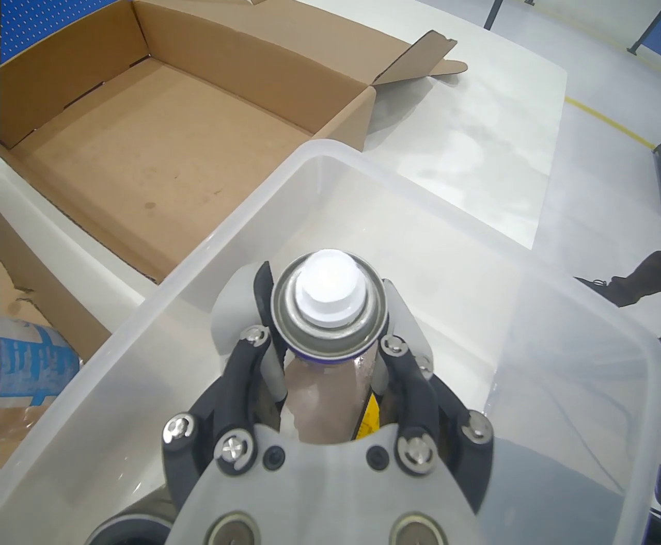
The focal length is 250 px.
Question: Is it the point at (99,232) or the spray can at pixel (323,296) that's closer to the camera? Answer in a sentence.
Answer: Of the point at (99,232) and the spray can at pixel (323,296), the camera is closer to the spray can at pixel (323,296).

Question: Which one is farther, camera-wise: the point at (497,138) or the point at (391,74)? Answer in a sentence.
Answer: Of the point at (497,138) and the point at (391,74), the more distant from the viewpoint is the point at (497,138).

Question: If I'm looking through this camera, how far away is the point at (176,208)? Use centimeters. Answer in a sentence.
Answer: The estimated depth of the point at (176,208) from the camera is 21.1 cm.

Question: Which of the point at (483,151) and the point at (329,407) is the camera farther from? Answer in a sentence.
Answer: In terms of distance to the camera, between the point at (483,151) and the point at (329,407) the larger belongs to the point at (483,151).

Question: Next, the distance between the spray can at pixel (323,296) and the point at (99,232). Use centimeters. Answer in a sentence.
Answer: Going straight from the spray can at pixel (323,296) to the point at (99,232) covers 22.0 cm.

